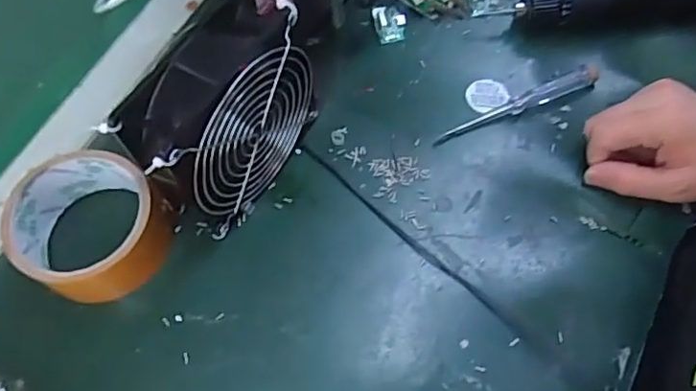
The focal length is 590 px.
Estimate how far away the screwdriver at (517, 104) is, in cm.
44.5
